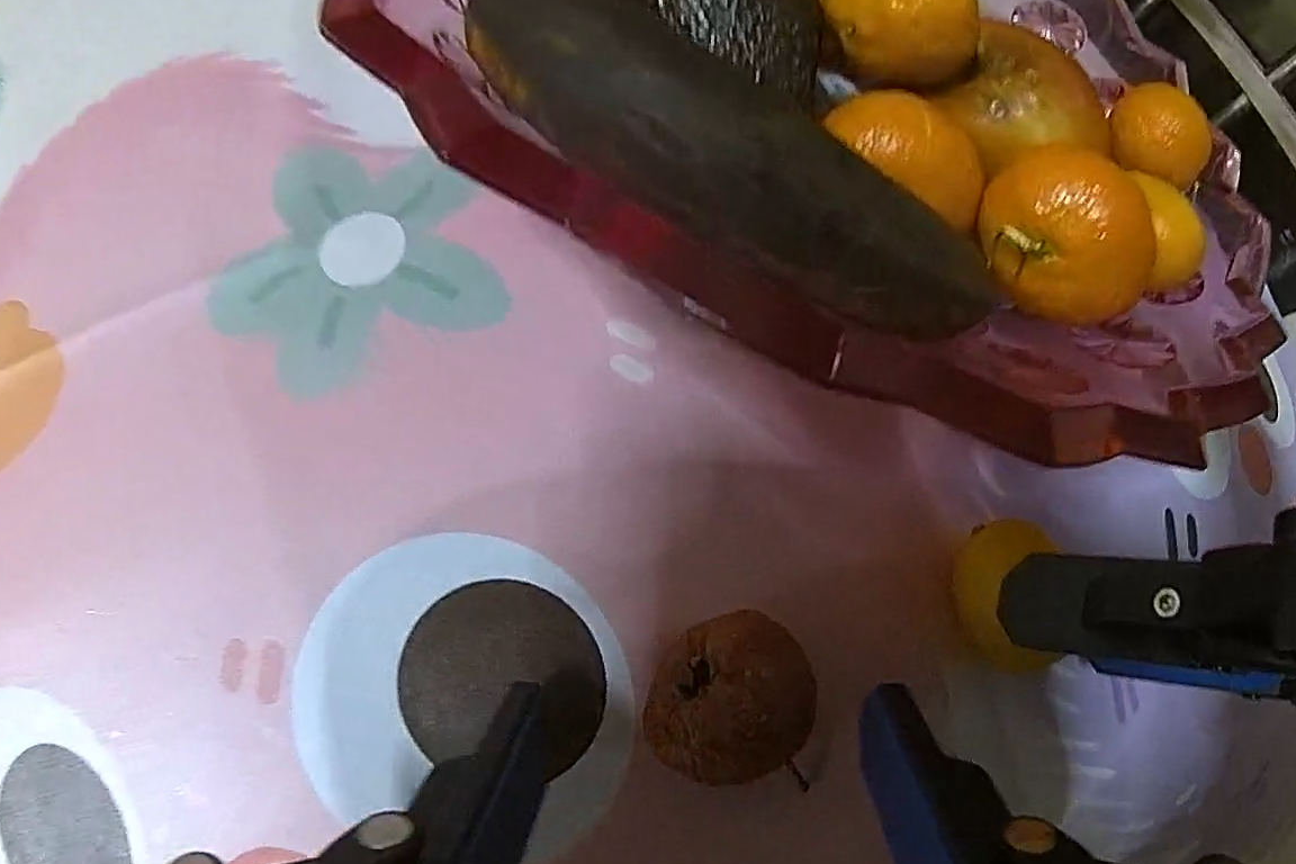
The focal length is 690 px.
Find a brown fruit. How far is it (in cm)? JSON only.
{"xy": [727, 696], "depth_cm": 11.7}
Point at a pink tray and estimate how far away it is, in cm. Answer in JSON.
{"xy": [1074, 422], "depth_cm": 9.4}
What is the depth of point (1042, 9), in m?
0.19
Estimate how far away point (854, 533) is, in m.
0.16
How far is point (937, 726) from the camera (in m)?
0.15
